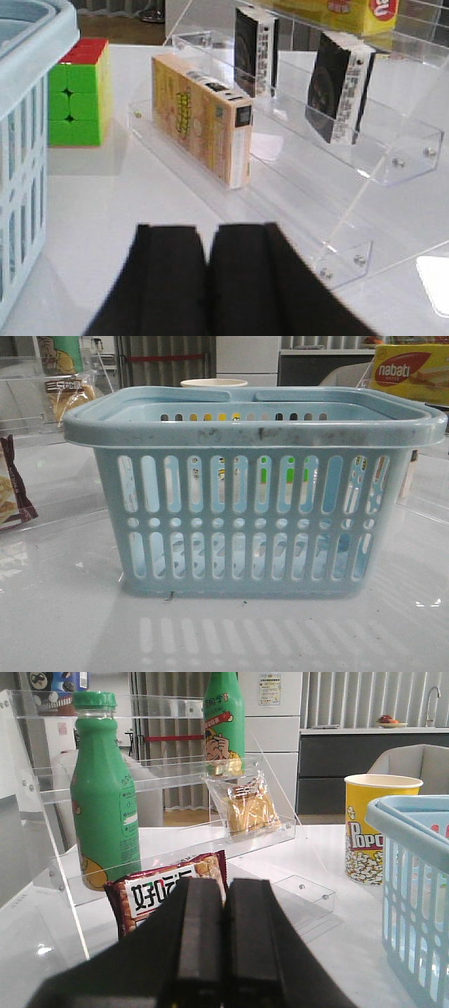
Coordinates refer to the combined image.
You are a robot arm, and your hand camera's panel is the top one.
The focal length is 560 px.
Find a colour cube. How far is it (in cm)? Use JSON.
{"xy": [78, 92], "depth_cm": 55.3}
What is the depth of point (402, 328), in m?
0.362
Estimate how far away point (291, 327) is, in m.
0.079
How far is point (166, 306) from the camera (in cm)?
8.6
